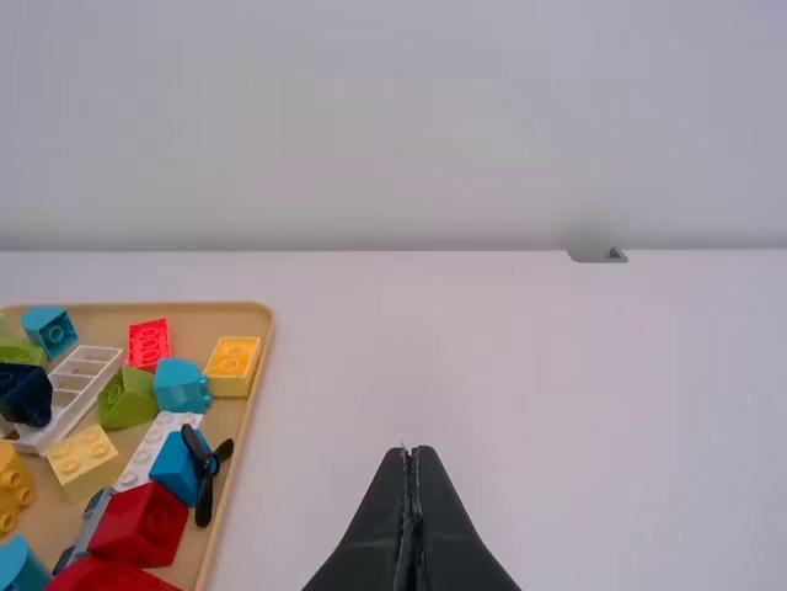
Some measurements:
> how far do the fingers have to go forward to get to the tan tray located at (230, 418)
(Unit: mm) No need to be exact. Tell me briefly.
200mm ahead.
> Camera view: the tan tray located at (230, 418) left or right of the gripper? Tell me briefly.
Left for the tan tray located at (230, 418).
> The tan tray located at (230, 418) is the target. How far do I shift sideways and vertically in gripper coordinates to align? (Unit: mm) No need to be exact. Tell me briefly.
The gripper should go 125mm left and 154mm down.
